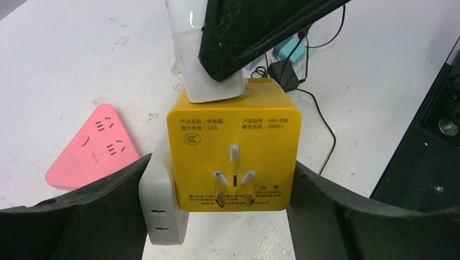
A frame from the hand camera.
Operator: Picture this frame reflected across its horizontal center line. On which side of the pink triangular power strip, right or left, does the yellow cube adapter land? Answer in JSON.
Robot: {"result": "right"}
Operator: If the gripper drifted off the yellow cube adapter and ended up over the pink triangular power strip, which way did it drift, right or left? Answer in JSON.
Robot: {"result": "left"}
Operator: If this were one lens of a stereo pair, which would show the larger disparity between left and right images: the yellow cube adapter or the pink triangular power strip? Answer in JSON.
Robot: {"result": "the yellow cube adapter"}
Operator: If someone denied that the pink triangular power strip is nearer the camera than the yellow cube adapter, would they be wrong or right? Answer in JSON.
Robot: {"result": "right"}
